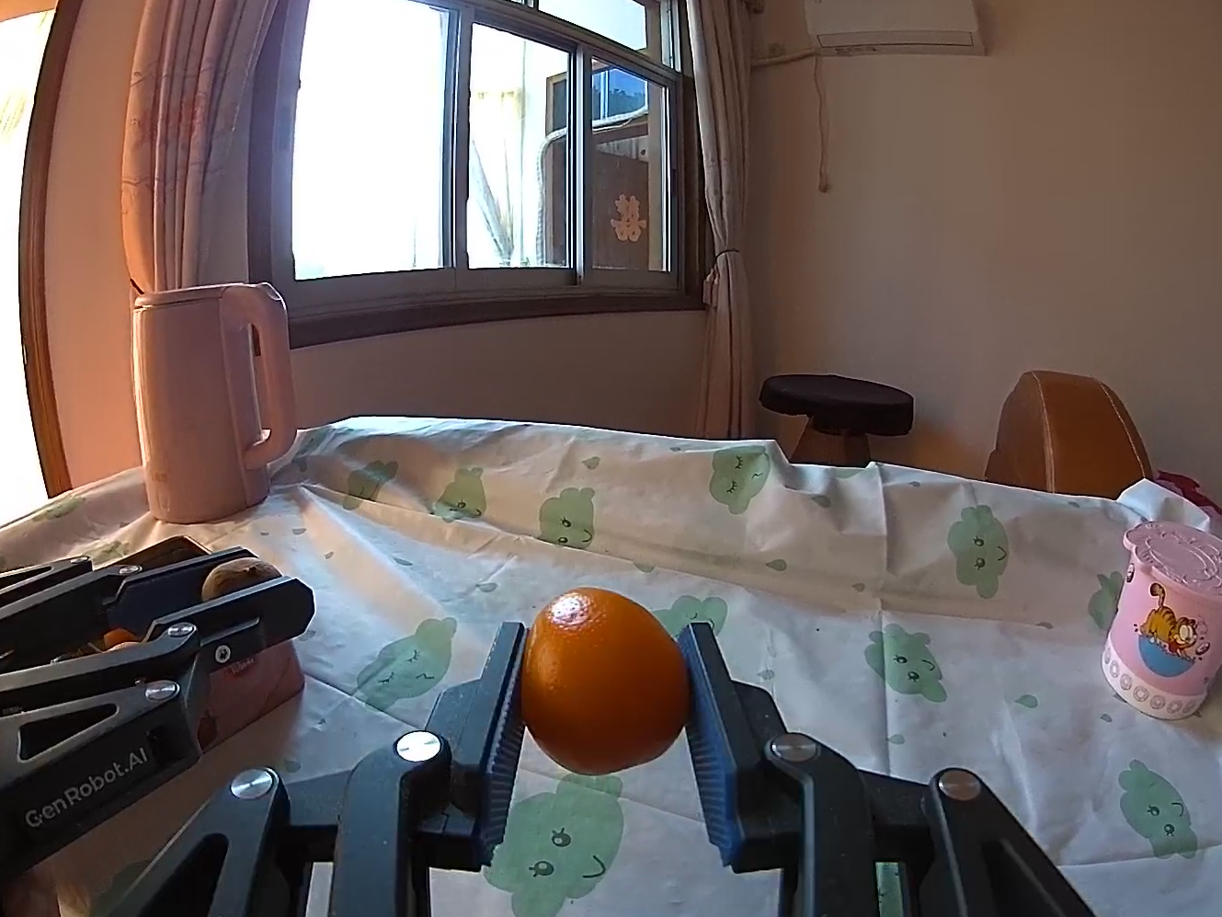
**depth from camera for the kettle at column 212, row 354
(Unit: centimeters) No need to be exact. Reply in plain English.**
From the viewpoint of this photo, the kettle at column 212, row 354 is 41 cm away.

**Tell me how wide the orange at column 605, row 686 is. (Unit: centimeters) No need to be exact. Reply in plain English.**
The orange at column 605, row 686 has a width of 3 cm.

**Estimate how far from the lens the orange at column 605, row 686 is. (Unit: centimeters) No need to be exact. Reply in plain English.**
The distance from the camera to the orange at column 605, row 686 is 10 cm.

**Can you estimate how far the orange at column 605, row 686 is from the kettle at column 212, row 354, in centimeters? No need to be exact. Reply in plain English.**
The real-world distance between the kettle at column 212, row 354 and the orange at column 605, row 686 is approximately 49 cm.

